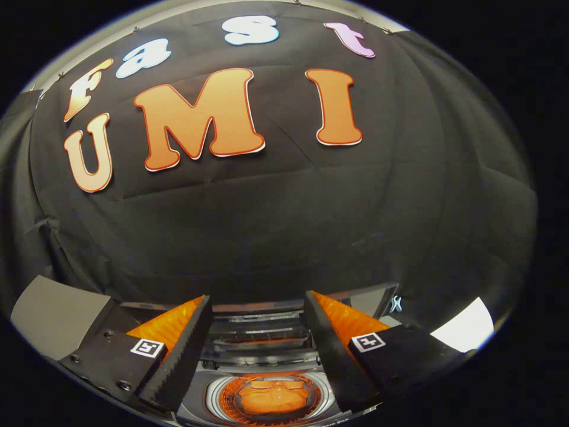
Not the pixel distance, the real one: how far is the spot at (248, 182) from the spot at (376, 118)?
52.2 cm
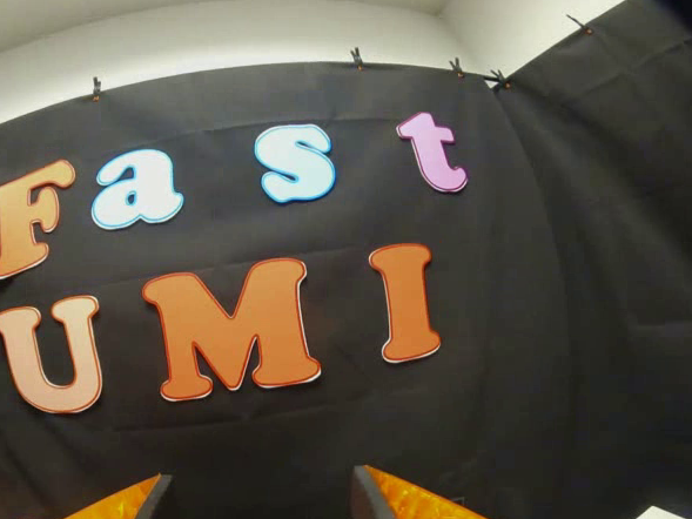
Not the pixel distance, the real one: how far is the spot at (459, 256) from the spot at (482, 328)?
22.9 cm
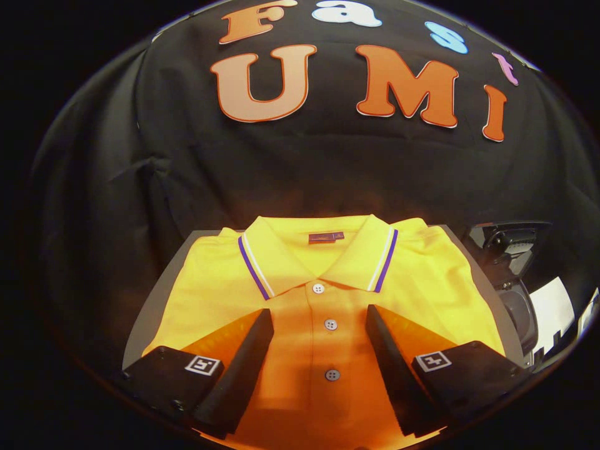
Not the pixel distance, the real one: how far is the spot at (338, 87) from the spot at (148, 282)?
95.3 cm
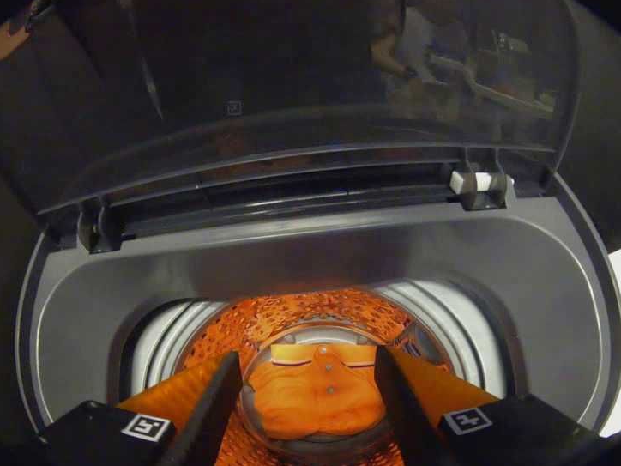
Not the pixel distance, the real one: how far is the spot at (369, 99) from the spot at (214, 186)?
9.4 cm
